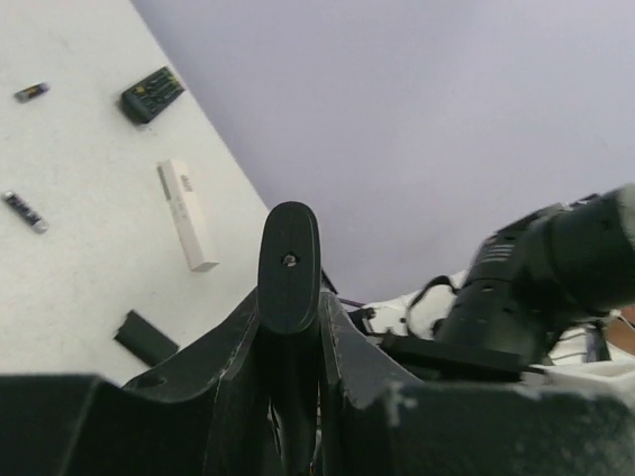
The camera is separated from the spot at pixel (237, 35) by 74.7 cm.
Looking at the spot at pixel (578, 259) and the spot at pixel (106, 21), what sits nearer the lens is the spot at pixel (578, 259).
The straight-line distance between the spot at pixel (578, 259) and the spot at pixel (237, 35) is 69.0 cm.
